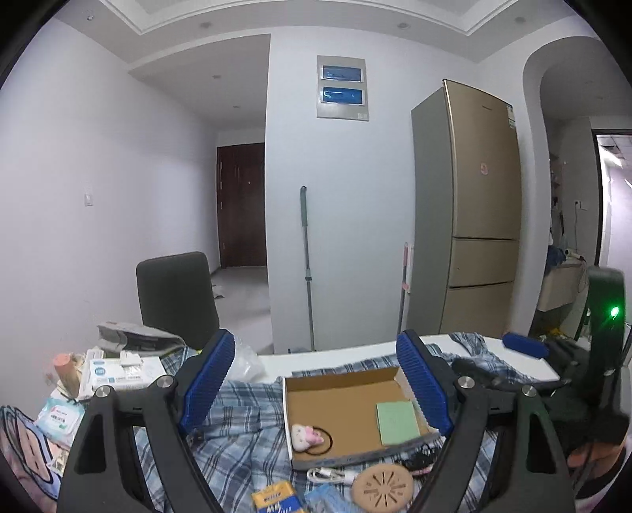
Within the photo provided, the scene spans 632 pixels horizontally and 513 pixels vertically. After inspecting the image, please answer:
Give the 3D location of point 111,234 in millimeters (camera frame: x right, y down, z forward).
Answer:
(-1580, -246, 1368)

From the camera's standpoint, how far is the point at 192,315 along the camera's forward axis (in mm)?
1001

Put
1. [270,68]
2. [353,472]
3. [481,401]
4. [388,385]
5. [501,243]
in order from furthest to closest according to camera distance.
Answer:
[270,68] → [501,243] → [388,385] → [353,472] → [481,401]

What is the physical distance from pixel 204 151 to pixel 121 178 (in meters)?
2.062

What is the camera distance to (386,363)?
0.525 meters

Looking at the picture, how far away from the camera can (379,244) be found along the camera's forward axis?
1.510 m

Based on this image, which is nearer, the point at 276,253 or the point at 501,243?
the point at 501,243

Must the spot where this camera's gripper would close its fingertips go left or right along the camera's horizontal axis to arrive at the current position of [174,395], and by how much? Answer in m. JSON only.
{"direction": "left", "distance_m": 0.054}

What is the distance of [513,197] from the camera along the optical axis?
0.959 m

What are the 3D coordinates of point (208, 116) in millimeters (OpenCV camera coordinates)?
(-1552, -2180, 2777)

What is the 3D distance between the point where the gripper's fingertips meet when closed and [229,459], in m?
0.297

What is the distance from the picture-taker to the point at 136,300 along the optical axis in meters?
1.708

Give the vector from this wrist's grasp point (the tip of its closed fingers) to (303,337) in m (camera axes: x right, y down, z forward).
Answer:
(-0.085, 0.459, 1.504)

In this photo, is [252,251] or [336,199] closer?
[336,199]

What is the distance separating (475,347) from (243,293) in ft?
9.559

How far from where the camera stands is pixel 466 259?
104.2 cm

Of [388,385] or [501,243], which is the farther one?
[501,243]

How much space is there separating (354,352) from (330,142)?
1241 mm

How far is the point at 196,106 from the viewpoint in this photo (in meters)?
2.323

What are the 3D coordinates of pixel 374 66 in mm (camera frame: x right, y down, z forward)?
(401, -1375, 1205)

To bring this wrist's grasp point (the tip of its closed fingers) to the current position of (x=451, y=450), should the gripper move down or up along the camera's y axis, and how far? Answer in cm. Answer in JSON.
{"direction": "down", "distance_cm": 2.1}

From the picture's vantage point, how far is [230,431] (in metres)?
0.303

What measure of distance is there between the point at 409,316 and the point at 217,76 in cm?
276.8

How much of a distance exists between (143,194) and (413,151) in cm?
230.2

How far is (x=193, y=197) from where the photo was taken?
2964 mm

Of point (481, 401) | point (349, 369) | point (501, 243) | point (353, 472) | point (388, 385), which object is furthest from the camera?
point (501, 243)

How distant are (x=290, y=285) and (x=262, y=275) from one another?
91.65 inches
